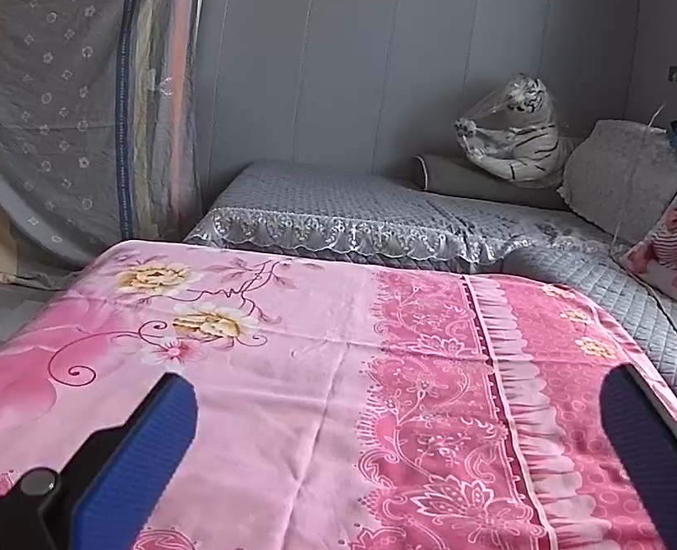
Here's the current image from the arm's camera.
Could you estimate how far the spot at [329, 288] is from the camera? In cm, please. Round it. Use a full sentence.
Along the camera's viewing axis, the spot at [329, 288] is 67 centimetres out.

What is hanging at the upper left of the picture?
It is a grey patterned cloth or curtain with a striped border.

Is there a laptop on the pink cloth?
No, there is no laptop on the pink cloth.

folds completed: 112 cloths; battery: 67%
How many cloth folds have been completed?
112 cloths

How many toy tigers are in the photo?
There is one toy tiger.

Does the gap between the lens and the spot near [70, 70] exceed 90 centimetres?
yep

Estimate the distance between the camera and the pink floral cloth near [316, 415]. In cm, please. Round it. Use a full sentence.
The z-distance from the camera to the pink floral cloth near [316, 415] is 43 centimetres.

